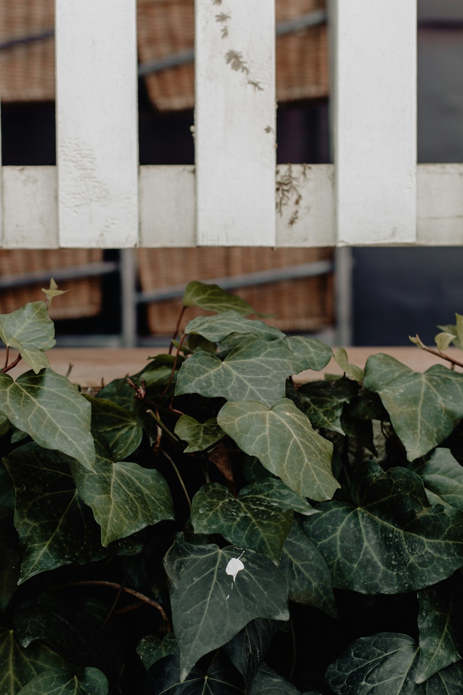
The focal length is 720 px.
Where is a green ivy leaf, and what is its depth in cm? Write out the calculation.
Location: (218, 596)
Edge pixels: (172, 623), (273, 564)
Span in the image = √((273 - 172)² + (623 - 564)²) = 117 px
Real span ≈ 7.9 cm
Distance from the camera = focal length × real span / span in the image = 720 × 7.9 / 117 = 48.6 cm
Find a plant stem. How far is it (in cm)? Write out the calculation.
Location: (124, 589)
Edge pixels: (51, 587), (166, 613)
Span in the image = √((166 - 51)² + (613 - 587)²) = 118 px
Real span ≈ 9.5 cm
Distance from the camera = focal length × real span / span in the image = 720 × 9.5 / 118 = 58.0 cm
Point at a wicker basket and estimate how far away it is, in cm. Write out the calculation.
Location: (235, 261)
Edge pixels: (140, 274), (333, 293)
Span in the image = √((333 - 140)² + (293 - 274)²) = 194 px
Real span ≈ 42.0 cm
Distance from the camera = focal length × real span / span in the image = 720 × 42.0 / 194 = 155.9 cm
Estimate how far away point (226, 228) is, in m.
0.697
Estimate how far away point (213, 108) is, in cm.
68.7
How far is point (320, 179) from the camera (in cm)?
69.8
